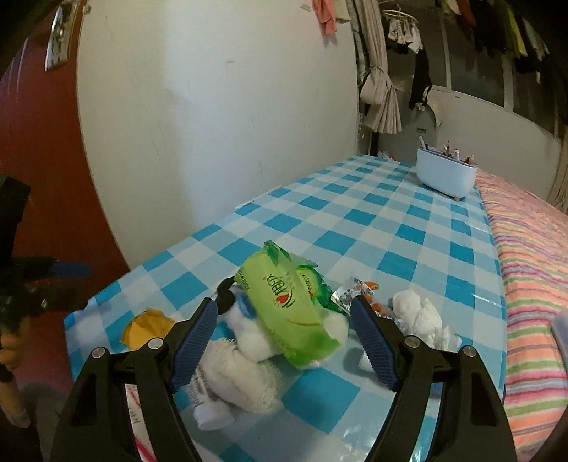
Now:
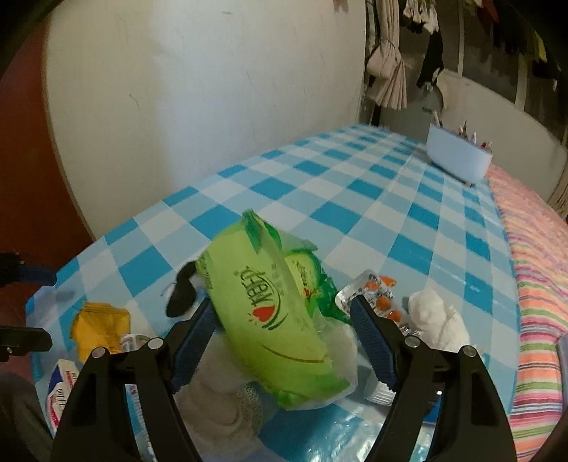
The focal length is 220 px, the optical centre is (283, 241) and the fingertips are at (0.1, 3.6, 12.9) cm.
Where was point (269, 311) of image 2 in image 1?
[286, 297]
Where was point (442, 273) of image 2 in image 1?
[425, 278]
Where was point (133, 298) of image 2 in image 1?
[177, 310]
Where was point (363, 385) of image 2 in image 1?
[358, 361]
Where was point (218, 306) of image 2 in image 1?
[252, 298]
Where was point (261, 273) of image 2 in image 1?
[280, 277]
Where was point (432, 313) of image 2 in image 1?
[409, 305]
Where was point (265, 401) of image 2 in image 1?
[284, 372]
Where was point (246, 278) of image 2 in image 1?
[271, 280]
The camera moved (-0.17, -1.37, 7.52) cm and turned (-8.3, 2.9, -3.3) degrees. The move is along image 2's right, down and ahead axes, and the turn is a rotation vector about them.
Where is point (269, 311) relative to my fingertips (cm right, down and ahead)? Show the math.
Match in image 1: (286, 297)
Lens distortion: small
With the camera's turn undone = (286, 297) rotated by (8.3, -2.9, 3.3) degrees = (273, 264)
Parallax in y = 264 - 311 = -47 px
Pixels from centre = 264 - 241 = 23 px
Depth = (focal length × move down - pixels from centre × move ahead) / parallax = (220 × (-1.37) - 23 × 7.52) / (-47) = (-301.4 - 172.96) / (-47) = -474.36 / (-47) = 10.1 cm
Right of the camera = (x - centre x) × depth / focal length = (269 - 283) × 10.1 / 220 = -0.6 cm
Down from the camera = (y - centre y) × depth / focal length = (311 - 241) × 10.1 / 220 = 3.2 cm
Offset = (right, down, depth) - fingertips = (-0.6, 3.2, 10.1) - (0.1, 3.6, 12.9) = (-0.7, -0.4, -2.8) cm
Is that point where the fingertips would close? maybe
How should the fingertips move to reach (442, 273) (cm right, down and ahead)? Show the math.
Match in image 1: (425, 278)
Lens distortion: too large to triangulate
Depth by eye ≈ 21.9 cm
Right of the camera ≈ 19.8 cm
Down from the camera ≈ 4.0 cm
Offset = (right, down, depth) - fingertips = (19.8, 4.0, 21.9) - (0.1, 3.6, 12.9) = (19.7, 0.4, 9.0) cm
Is that point where the fingertips would close? no
